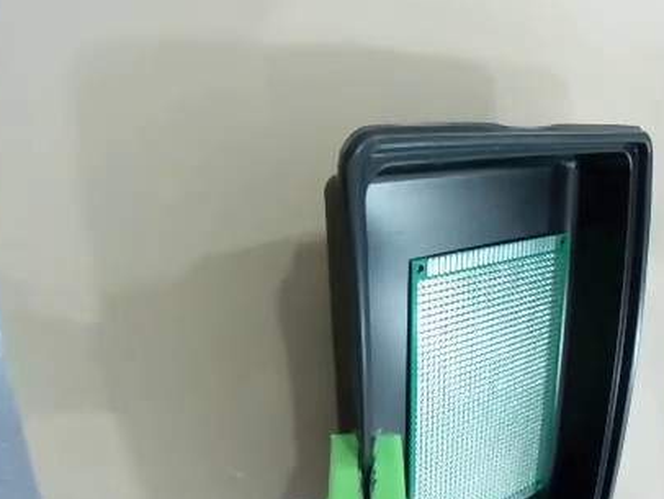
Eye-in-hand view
[request] Give me the range from the camera to the spot at (126, 92). No need to be exact. Don't use digits.
[reply] sixteen centimetres
[request] How far away does the spot at (550, 436) sit from the point where this was shot? No need to be exact. Don't use digits.
[reply] twenty centimetres
[request] Are the camera and the spot at (468, 434) separated by more than 10 centimetres?
[reply] yep
[request] Tell me the distance between the spot at (121, 274) and the spot at (126, 92). No need to be exact. Don't use digits.
[reply] five centimetres
[request] What distance is the spot at (139, 233) from the camera at? No need to be exact. Don't use digits.
[reply] sixteen centimetres
